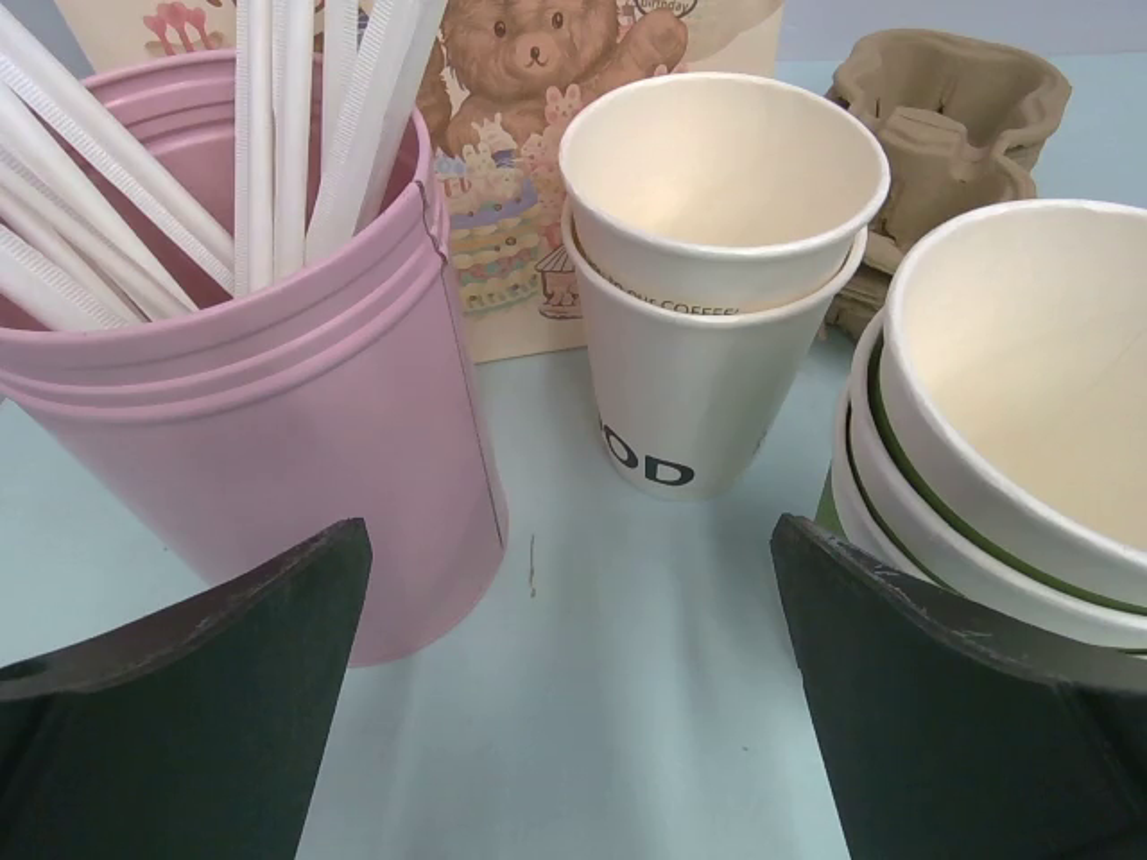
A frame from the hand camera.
camera range to the white-sided cup near <690, 386>: 205 mm
the top cup near <723, 189> physical width: 80 mm
